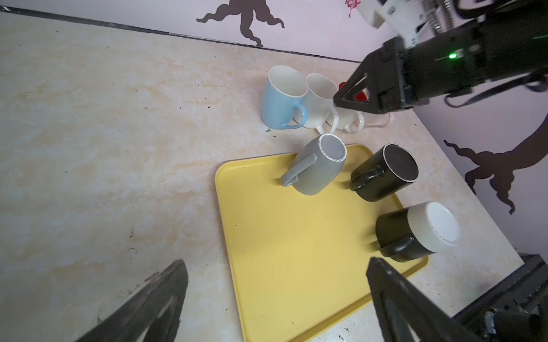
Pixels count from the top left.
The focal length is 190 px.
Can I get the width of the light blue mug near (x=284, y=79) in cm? Around 7.9 centimeters.
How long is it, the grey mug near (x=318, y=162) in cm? Around 11.6 centimeters.
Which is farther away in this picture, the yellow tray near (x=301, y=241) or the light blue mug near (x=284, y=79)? The light blue mug.
